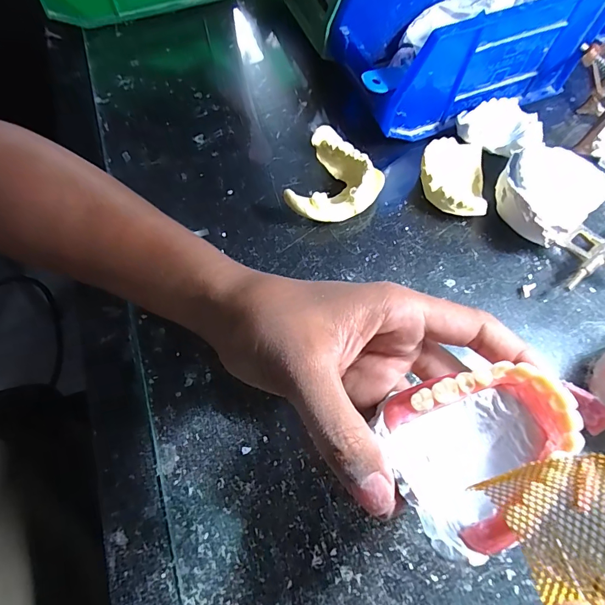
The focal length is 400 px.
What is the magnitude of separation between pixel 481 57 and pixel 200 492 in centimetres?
32.1

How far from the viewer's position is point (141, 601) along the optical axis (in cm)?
20.0

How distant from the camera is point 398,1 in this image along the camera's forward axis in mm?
296

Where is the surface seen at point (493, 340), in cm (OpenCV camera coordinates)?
(8.0, 1.6, 16.7)

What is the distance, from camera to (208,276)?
0.604 ft

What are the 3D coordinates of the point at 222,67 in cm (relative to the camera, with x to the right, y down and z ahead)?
(-7.4, -21.7, 36.9)

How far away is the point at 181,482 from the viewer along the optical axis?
22.0 centimetres

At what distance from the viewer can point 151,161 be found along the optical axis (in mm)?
308

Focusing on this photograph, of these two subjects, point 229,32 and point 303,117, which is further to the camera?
point 229,32

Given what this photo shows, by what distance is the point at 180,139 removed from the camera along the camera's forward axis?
0.315 metres

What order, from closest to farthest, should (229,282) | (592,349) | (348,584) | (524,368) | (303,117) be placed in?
(524,368) < (229,282) < (348,584) < (592,349) < (303,117)

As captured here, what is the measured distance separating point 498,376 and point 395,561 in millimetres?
119

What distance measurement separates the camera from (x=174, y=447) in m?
0.227

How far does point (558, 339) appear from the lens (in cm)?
25.2

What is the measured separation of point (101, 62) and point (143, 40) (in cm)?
4.5

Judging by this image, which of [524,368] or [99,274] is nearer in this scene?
[524,368]

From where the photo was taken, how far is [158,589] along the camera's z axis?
20.2cm

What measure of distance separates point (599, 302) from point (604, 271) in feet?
0.078

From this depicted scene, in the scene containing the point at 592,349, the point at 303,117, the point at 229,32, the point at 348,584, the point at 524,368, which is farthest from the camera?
the point at 229,32

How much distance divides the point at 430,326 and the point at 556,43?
0.843ft

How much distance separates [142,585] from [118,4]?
455mm

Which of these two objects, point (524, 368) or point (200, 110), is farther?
point (200, 110)

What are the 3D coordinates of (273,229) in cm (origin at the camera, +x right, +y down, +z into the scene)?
(-2.1, -5.1, 28.3)
